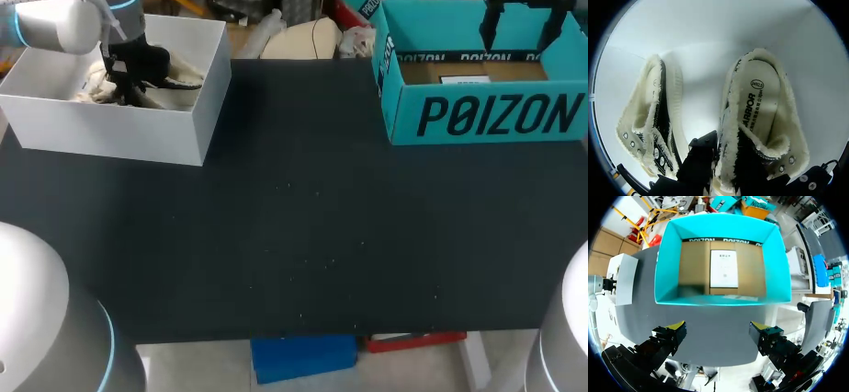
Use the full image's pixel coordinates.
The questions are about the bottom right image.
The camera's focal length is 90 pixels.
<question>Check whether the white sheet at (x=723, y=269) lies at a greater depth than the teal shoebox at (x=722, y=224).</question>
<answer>Yes.</answer>
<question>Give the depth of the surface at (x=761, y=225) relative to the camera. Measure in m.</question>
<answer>0.214</answer>
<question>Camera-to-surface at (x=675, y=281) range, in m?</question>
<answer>0.318</answer>
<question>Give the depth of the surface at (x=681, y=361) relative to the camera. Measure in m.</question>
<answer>0.348</answer>
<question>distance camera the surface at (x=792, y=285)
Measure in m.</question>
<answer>0.355</answer>
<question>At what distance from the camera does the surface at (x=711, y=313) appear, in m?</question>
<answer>0.349</answer>
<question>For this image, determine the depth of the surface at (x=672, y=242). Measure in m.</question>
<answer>0.252</answer>
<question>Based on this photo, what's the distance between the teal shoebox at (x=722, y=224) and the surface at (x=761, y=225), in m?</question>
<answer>0.143</answer>
